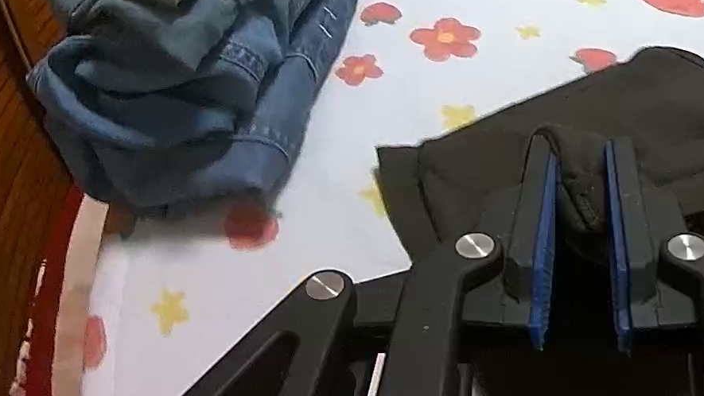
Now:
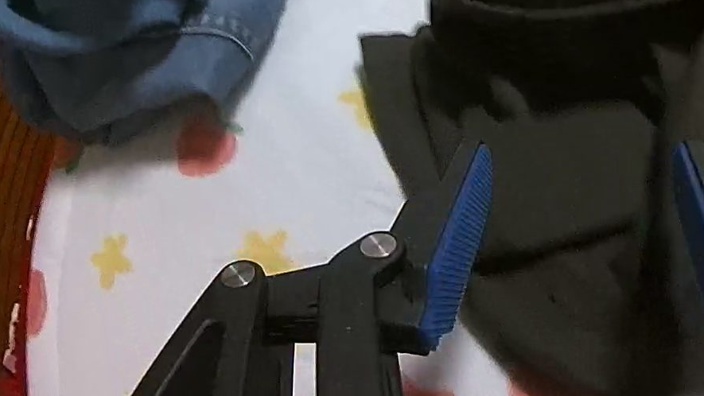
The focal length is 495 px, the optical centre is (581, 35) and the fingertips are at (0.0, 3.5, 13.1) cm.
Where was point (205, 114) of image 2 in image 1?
[252, 201]
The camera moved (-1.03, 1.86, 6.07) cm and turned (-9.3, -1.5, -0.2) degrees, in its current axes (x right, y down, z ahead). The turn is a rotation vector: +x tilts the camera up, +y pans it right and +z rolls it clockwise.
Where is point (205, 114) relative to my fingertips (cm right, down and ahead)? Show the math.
Same point in image 1: (252, 201)
Lens distortion: too large to triangulate
Depth by eye ≈ 16.8 cm
Right of the camera ≈ -16.4 cm
Down from the camera ≈ 3.4 cm
From the fingertips = (right, down, depth) - fingertips = (-16.4, 3.4, 16.8) - (0.0, 3.5, 13.1) = (-16.4, -0.1, 3.7) cm
If I closed now, would that point be between the fingertips? no
